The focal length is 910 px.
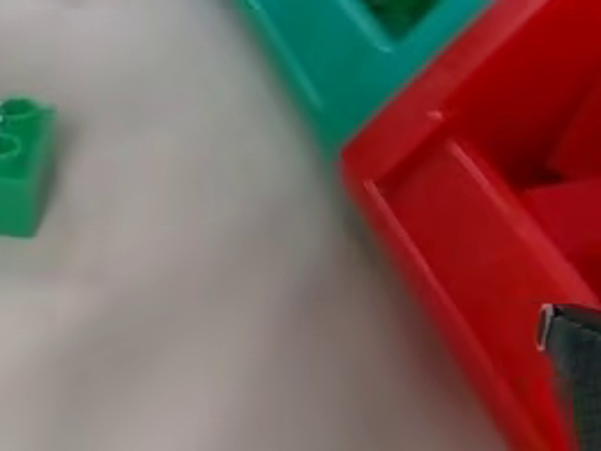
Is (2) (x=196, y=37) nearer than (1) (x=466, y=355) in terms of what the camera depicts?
No

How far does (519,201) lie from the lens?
0.200 metres

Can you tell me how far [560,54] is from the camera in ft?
0.687

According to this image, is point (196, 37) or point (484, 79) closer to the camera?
point (484, 79)

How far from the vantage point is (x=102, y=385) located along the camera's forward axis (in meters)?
0.201

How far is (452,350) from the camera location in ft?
0.636

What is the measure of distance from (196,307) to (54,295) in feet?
0.117

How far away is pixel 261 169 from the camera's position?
261 millimetres

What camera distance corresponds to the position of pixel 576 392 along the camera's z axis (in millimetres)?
100

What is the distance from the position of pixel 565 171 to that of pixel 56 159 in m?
0.137

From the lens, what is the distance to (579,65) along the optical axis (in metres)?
0.214

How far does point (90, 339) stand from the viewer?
0.691 ft

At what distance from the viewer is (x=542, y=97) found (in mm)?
216

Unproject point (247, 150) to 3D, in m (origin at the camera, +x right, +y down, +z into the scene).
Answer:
(-0.016, -0.022, 0.267)

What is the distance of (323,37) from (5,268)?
0.103 m

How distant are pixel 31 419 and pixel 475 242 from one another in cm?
10.2

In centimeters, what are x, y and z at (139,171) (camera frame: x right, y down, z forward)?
(-4.6, -1.5, 25.7)

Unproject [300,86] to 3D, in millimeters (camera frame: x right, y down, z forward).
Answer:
(-1, -37, 244)

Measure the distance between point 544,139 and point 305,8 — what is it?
0.245 feet

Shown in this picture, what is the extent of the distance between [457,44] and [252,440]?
9.8 centimetres
